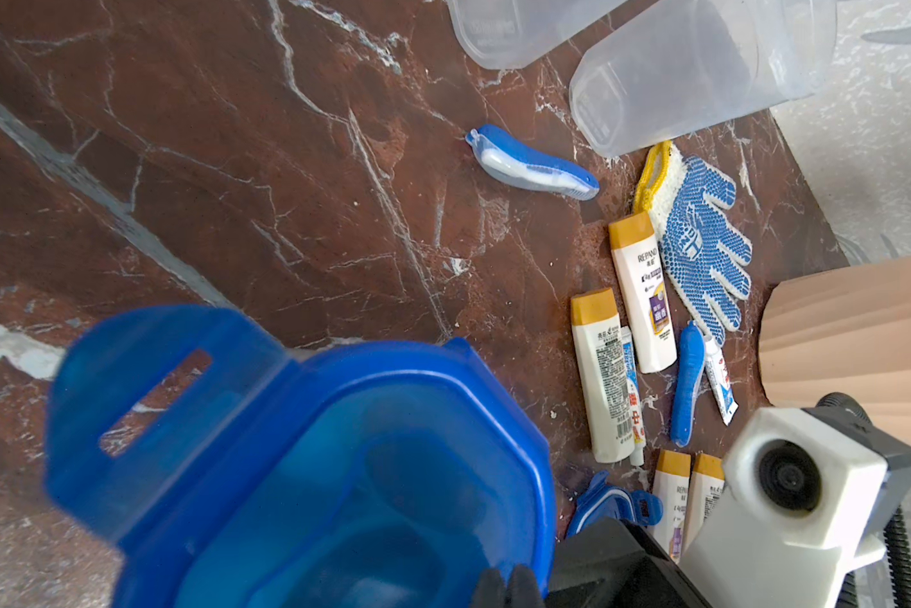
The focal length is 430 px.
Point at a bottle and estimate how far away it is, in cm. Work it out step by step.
Position in the image: (594, 310)
Endpoints: (590, 292), (618, 461)
Apparent span = sqrt((618 - 590)^2 + (461 - 292)^2) = 171 px
True span: about 11.8 cm
Distance from the camera = focal length * true span / apparent span = 430 * 11.8 / 171 = 29.7 cm
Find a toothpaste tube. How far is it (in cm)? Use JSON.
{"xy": [714, 364], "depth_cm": 42.9}
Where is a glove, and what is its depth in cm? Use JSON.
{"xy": [684, 192], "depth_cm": 39.5}
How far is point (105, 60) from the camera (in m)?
0.161
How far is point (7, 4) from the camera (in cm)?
14.6
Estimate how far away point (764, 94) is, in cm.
23.0
